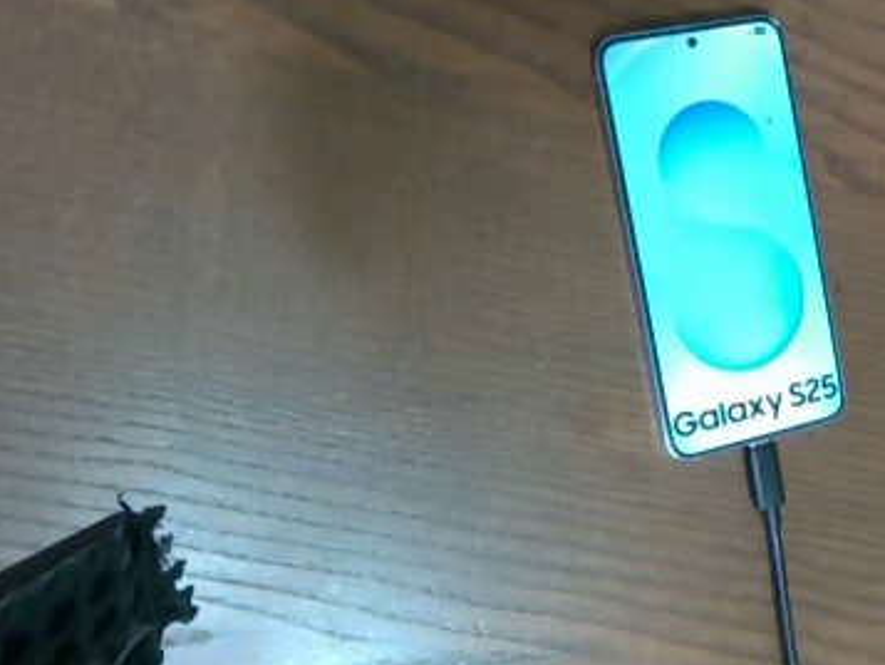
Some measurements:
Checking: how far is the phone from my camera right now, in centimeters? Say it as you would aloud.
Twenty-seven centimetres.

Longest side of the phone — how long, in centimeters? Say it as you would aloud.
Fifteen centimetres.

